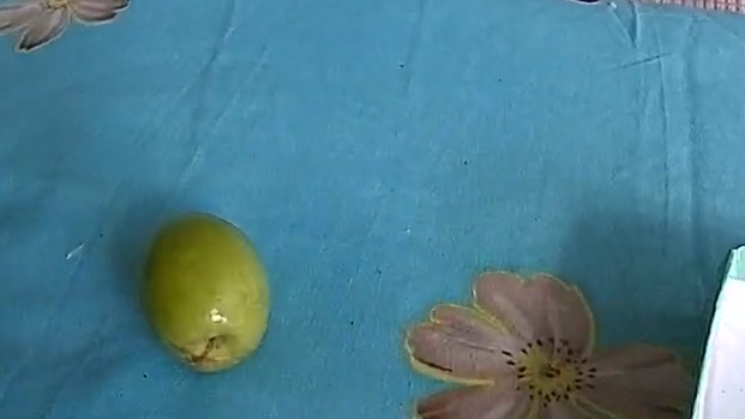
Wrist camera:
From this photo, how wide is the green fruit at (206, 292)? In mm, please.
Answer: 36 mm
